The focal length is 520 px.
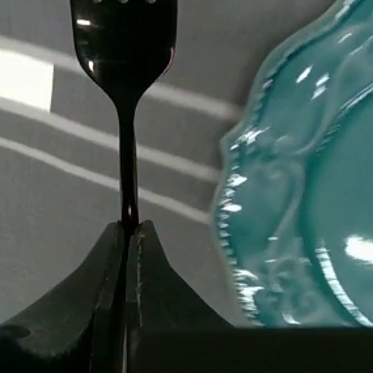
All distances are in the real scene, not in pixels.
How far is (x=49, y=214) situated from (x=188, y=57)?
11.6 cm

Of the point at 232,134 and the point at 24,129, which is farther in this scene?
the point at 24,129

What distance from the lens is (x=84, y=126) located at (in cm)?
24.9

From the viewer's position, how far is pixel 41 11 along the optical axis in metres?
0.234

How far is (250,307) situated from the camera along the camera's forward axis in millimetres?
234

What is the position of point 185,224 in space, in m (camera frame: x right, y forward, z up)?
(-0.001, 0.251, -0.018)

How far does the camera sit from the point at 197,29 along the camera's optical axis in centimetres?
21.5

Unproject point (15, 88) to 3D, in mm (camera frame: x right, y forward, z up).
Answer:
(-86, 253, 49)

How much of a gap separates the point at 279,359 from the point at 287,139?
0.595 ft

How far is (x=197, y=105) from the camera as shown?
0.746ft

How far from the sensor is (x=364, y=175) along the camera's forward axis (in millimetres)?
212

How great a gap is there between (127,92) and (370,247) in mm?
142

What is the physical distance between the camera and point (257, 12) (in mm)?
206

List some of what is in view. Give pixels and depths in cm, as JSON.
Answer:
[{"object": "black fork", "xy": [121, 44], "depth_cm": 11.7}]

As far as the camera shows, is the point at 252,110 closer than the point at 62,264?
Yes

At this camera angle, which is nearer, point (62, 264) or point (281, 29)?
point (281, 29)

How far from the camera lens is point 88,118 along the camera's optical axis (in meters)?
0.247

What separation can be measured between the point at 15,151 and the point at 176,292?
19.8 cm
